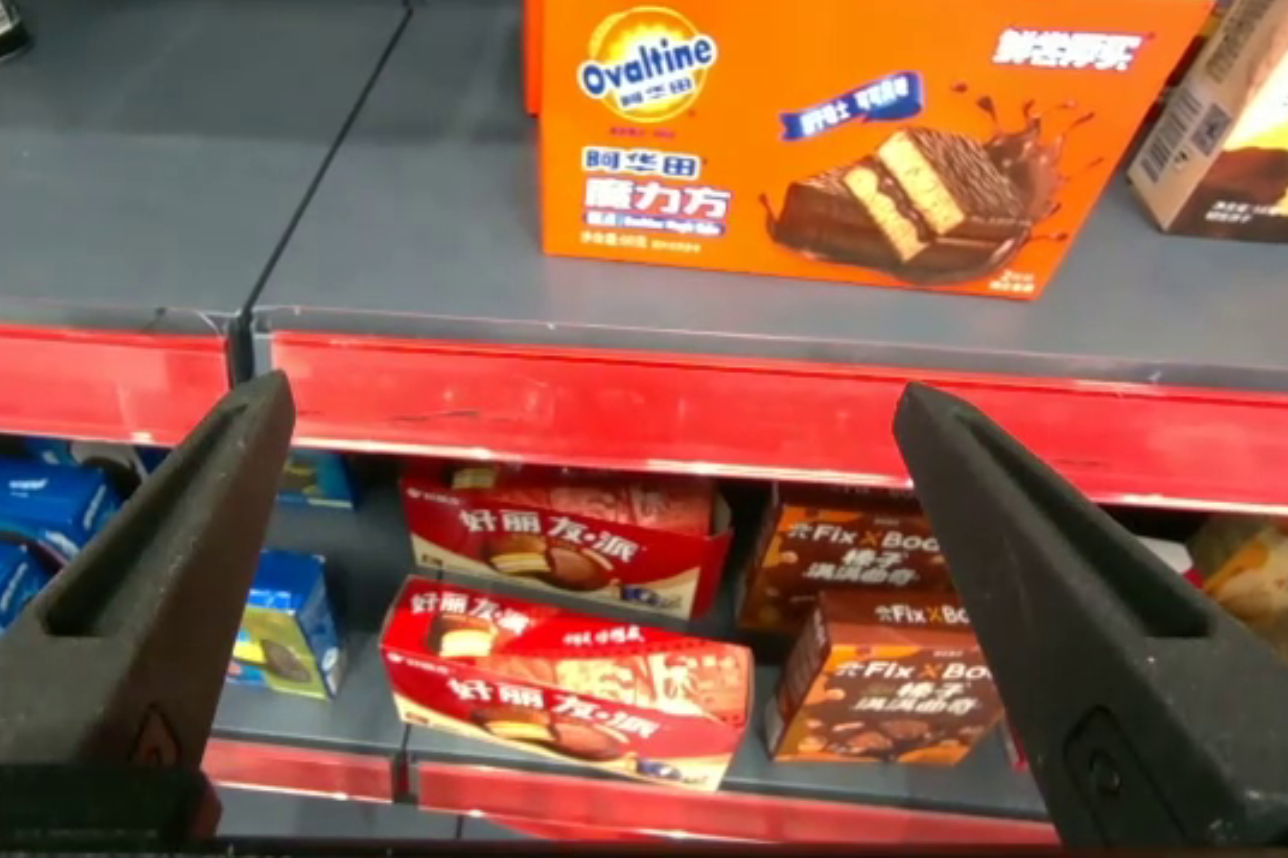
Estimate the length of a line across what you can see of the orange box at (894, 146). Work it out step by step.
Physical size: about 16.9 cm
Edge pixels: (539, 146), (1125, 146)
Size in the image = 1125 - 539 = 586 px
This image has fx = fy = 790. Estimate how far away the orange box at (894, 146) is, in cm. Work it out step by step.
Depth = focal length * physical size / size in the image = 790 * 16.9 / 586 = 22.8 cm
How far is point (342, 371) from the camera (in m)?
0.26
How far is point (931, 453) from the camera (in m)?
0.11
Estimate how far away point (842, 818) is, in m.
0.53
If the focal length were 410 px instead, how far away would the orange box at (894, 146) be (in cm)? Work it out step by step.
Depth = focal length * physical size / size in the image = 410 * 16.9 / 586 = 11.8 cm
